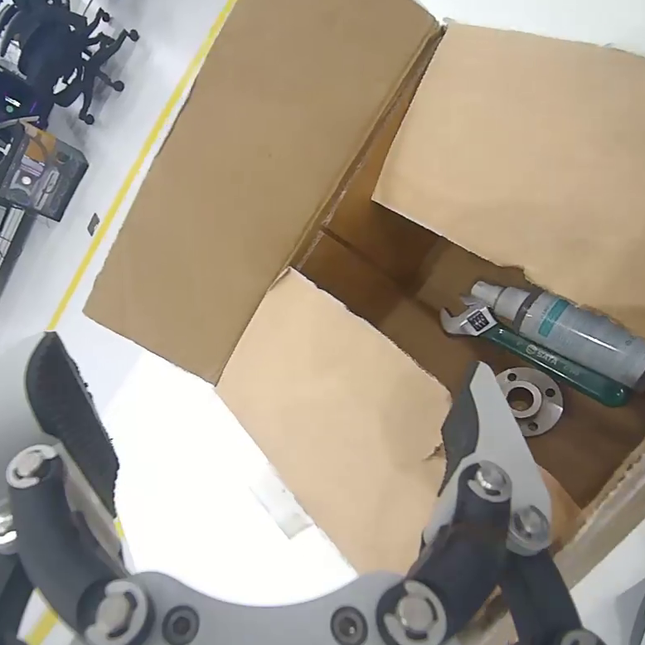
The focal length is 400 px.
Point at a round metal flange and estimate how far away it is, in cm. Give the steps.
Location: (529, 399)
Edges: (519, 366), (550, 429)
Size in the image = √((550 − 519)² + (429 − 366)²) = 70 px
Actual size ≈ 5.3 cm
Distance from the camera = focal length × actual size ÷ size in the image = 400 × 5.3 ÷ 70 = 30.3 cm
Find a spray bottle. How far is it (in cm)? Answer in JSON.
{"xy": [569, 332], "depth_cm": 28.5}
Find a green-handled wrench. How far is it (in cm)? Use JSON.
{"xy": [581, 381], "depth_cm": 28.7}
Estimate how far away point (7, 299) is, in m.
3.118
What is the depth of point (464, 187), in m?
0.239
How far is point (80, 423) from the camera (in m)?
0.105
